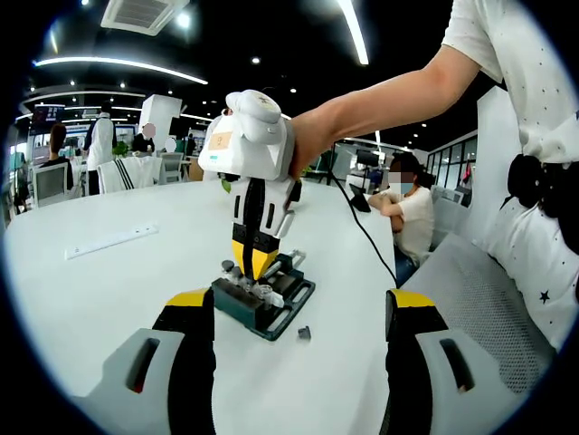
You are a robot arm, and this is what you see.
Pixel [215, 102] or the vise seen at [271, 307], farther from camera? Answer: pixel [215, 102]
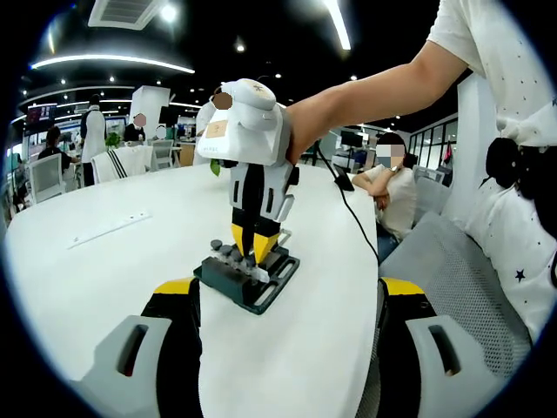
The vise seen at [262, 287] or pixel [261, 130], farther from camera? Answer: the vise seen at [262, 287]
